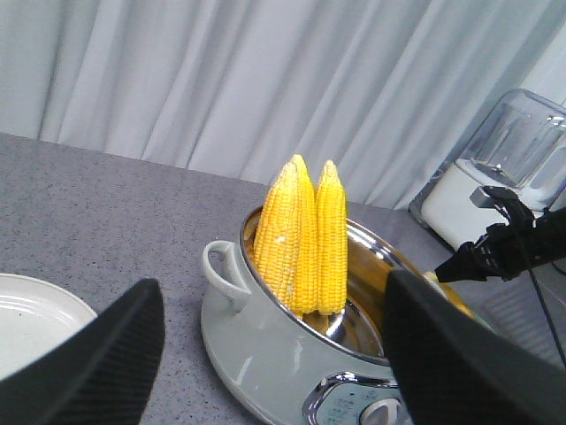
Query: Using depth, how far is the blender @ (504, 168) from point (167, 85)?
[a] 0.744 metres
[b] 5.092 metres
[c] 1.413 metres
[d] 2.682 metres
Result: [a] 0.744 metres
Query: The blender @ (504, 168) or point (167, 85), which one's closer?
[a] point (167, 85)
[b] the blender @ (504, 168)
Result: [a] point (167, 85)
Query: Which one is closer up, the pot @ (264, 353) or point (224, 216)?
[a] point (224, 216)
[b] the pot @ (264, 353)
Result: [b] the pot @ (264, 353)
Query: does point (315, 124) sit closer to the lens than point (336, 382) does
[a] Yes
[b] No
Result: [b] No
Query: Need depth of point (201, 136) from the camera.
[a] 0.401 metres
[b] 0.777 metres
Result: [b] 0.777 metres
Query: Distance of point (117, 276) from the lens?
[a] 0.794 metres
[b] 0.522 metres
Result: [b] 0.522 metres
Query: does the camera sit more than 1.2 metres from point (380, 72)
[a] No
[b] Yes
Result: [a] No
